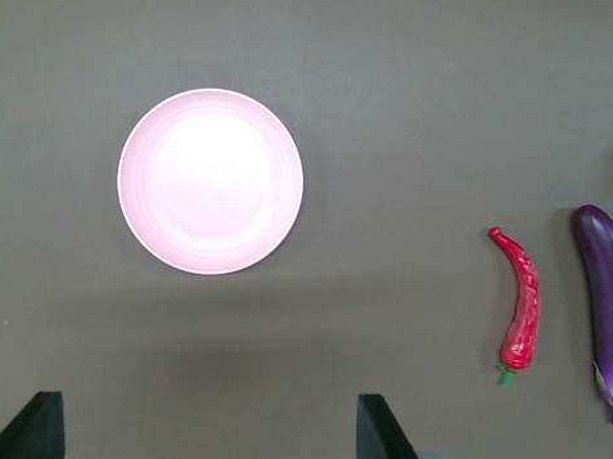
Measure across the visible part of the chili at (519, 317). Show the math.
True size: about 14.3 cm
Edge pixels: (512, 238), (524, 368)
Apparent size = sqrt((524 - 512)^2 + (368 - 238)^2) = 131 px
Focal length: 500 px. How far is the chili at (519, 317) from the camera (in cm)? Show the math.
Distance = focal length * true size / apparent size = 500 * 14.3 / 131 = 54.6 cm
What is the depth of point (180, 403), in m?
0.57
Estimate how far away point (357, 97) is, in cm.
54.4
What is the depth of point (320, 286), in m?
0.56
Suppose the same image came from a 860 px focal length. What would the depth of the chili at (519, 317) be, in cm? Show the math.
Distance = focal length * true size / apparent size = 860 * 14.3 / 131 = 93.9 cm
